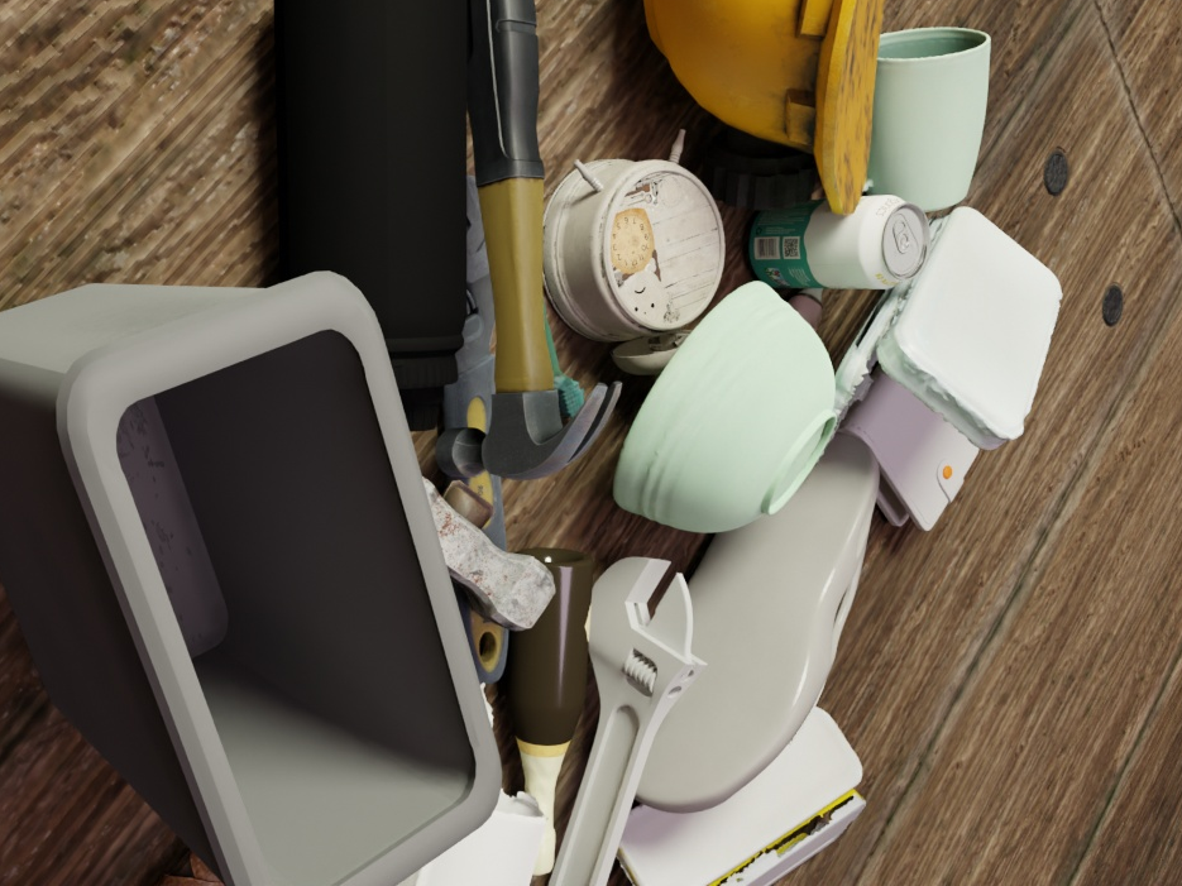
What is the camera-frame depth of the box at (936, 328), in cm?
74.0
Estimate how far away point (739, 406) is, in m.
0.613
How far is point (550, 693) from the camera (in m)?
0.632
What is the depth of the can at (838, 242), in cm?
70.9
